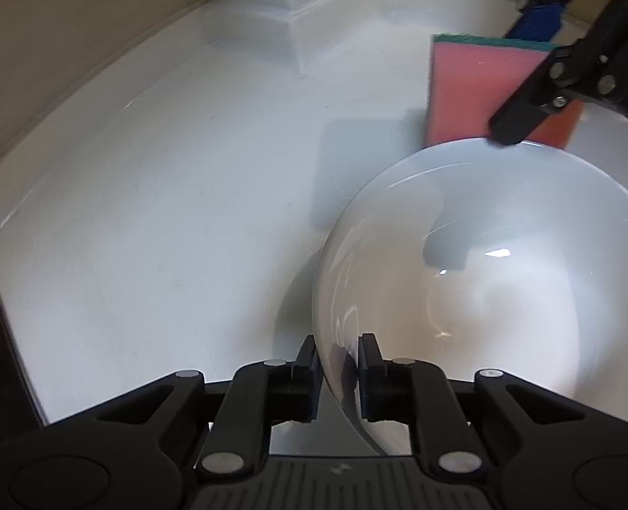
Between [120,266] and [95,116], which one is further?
[95,116]

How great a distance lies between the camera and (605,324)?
0.567ft

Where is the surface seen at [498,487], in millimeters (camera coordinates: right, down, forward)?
(27, 36, 50)

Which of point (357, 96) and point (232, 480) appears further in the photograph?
point (357, 96)

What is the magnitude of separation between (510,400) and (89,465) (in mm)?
83

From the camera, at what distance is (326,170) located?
1.068 ft

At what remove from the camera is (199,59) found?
462 mm

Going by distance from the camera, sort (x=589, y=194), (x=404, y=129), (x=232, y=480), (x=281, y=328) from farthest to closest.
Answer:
(x=404, y=129) → (x=281, y=328) → (x=589, y=194) → (x=232, y=480)

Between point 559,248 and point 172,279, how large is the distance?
25.8 centimetres

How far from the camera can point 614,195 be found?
0.547 feet

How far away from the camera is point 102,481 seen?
0.05 m

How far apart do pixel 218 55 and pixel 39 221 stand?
0.939 feet

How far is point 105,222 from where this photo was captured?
0.33 meters

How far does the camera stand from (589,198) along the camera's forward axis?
6.95 inches

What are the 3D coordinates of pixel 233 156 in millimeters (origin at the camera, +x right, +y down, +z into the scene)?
(-72, -88, 354)

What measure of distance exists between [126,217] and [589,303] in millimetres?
352

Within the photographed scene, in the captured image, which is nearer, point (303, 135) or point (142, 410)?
point (142, 410)

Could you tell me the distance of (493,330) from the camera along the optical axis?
8.01 inches

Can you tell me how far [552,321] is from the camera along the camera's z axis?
0.19 metres

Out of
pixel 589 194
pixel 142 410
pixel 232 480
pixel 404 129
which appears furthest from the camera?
pixel 404 129

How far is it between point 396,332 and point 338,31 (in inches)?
14.63

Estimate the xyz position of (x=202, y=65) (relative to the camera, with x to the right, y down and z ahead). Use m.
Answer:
(-0.140, -0.230, 0.450)

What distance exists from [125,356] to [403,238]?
0.675 ft
